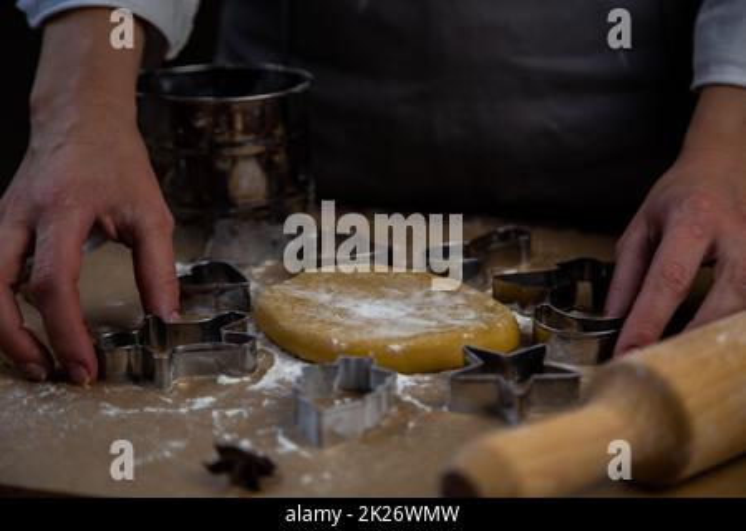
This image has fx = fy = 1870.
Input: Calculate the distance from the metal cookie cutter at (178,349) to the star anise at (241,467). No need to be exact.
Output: 11 cm
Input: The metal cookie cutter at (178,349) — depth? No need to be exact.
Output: 87 cm
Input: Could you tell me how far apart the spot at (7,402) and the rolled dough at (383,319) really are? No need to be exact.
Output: 18 cm
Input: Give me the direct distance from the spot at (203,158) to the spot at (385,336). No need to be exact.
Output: 21 cm
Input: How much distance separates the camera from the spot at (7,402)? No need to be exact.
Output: 85 cm
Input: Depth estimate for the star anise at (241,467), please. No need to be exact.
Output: 77 cm
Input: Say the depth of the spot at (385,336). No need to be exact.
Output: 87 cm
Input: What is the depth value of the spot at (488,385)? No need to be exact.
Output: 82 cm
